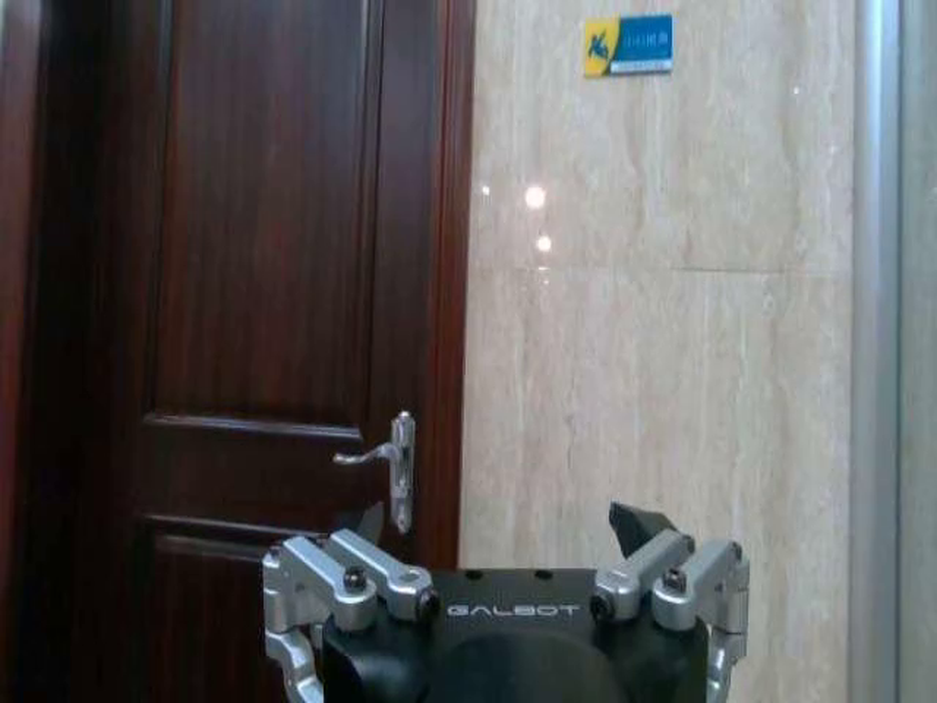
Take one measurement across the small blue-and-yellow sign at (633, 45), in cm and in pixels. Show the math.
Actual span ≈ 12.0 cm
Edge pixels: (584, 49), (672, 43)
Span in pixels = √((672 - 584)² + (49 - 43)²) = 88 px
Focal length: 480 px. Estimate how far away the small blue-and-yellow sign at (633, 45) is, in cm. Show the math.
Distance from the camera = focal length × actual span / span in pixels = 480 × 12.0 / 88 = 65.5 cm
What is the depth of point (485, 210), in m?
0.696
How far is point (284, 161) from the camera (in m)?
0.858
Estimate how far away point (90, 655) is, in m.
0.871
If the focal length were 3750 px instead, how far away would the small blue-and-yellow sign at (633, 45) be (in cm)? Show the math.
Distance from the camera = focal length × actual span / span in pixels = 3750 × 12.0 / 88 = 511.4 cm
